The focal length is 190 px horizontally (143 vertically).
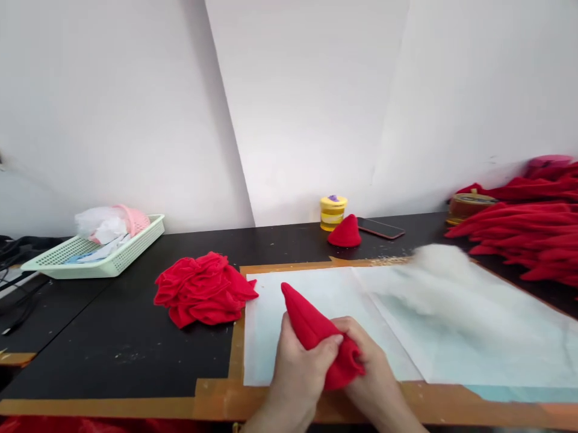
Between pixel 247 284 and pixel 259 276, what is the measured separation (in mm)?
51

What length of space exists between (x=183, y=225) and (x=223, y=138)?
0.459m

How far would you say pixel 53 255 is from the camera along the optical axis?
18.03 inches

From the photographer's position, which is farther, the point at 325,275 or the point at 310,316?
the point at 325,275

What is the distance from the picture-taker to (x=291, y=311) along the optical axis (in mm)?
278

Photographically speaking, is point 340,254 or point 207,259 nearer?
point 207,259

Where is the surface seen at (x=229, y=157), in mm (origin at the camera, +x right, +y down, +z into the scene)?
(-190, -250, 576)

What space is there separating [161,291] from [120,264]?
28.3 centimetres

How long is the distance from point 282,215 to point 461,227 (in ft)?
1.639

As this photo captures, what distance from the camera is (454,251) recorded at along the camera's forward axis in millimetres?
478

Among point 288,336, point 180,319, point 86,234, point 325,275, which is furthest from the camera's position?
point 86,234

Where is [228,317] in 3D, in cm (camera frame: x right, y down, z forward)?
(-12.0, 26.5, 35.7)

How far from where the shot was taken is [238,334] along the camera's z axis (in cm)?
34.2

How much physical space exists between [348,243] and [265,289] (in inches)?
11.85

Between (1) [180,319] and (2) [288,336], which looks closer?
(2) [288,336]

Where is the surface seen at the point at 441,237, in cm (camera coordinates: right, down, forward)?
(45.2, 8.4, 69.8)

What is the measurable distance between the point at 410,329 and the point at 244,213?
56.2 cm

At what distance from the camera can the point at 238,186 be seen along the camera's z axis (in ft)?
2.077

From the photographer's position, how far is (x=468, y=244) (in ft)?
2.242

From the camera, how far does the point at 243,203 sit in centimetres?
67.2

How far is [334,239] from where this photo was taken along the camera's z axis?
62.1 cm

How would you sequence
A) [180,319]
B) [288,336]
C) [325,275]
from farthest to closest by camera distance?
1. [325,275]
2. [180,319]
3. [288,336]

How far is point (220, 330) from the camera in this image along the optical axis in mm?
345
